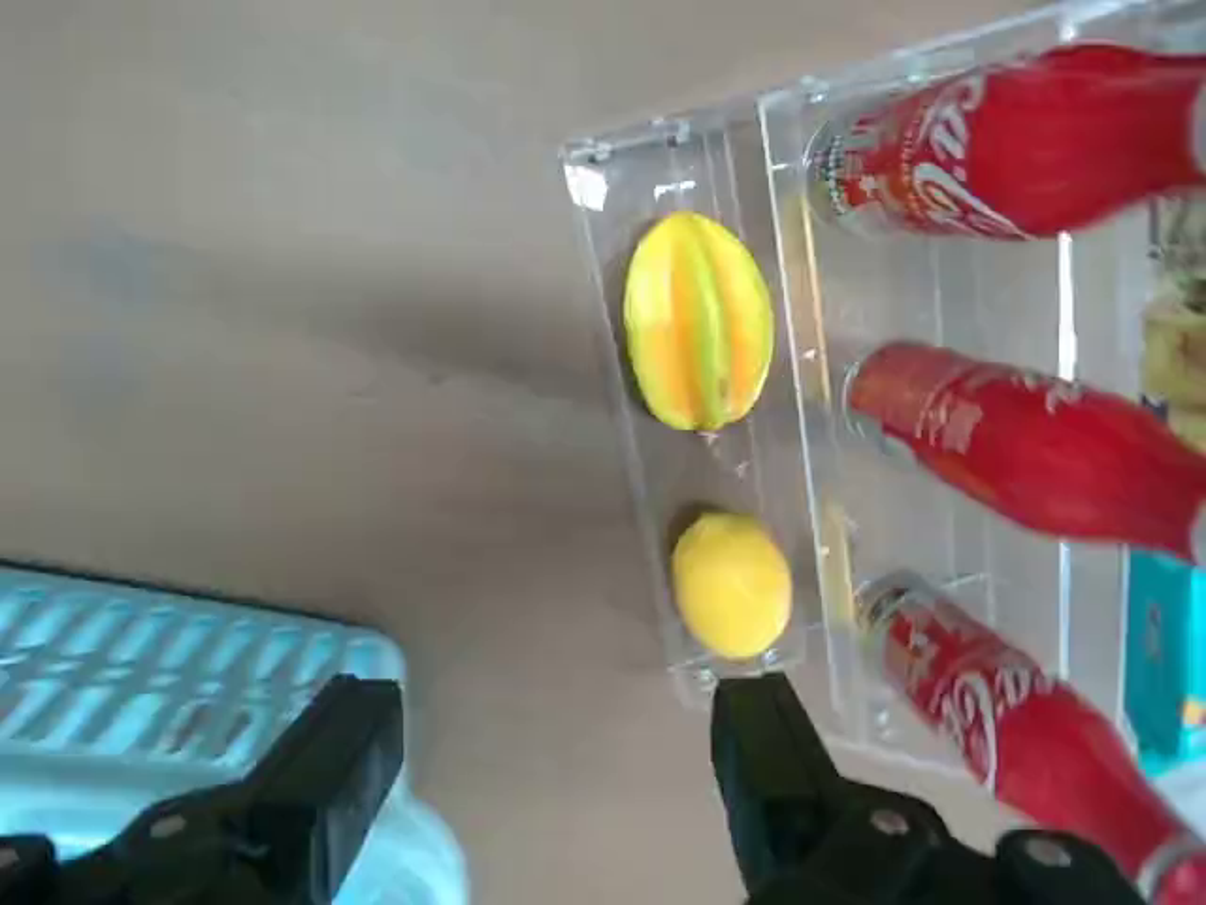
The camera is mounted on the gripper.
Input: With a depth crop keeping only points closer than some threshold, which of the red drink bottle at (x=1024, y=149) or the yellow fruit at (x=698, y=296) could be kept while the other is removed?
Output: the red drink bottle
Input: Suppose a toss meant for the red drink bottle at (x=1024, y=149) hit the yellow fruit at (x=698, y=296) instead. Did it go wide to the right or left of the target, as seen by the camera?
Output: left
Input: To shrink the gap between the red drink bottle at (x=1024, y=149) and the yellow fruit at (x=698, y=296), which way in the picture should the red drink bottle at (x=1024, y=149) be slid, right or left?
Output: left
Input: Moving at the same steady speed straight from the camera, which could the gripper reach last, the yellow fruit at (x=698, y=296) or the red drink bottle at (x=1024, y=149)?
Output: the yellow fruit
